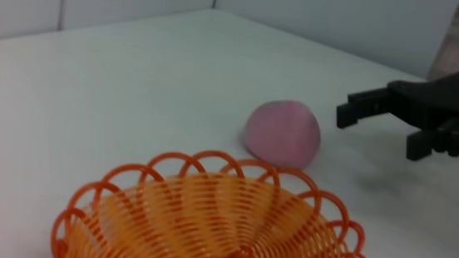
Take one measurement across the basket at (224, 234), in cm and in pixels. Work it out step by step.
Real size ≈ 16.7 cm
Opposite edges: (53, 225), (360, 225)
Size in pixels = 360 − 53 = 307 px
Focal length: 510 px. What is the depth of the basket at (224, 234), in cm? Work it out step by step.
Depth = focal length × real size ÷ size in pixels = 510 × 16.7 ÷ 307 = 27.7 cm
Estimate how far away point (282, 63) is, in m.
0.678
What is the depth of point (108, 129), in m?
0.405
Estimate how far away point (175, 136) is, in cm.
41.8
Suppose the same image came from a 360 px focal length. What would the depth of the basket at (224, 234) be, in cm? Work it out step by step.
Depth = focal length × real size ÷ size in pixels = 360 × 16.7 ÷ 307 = 19.6 cm
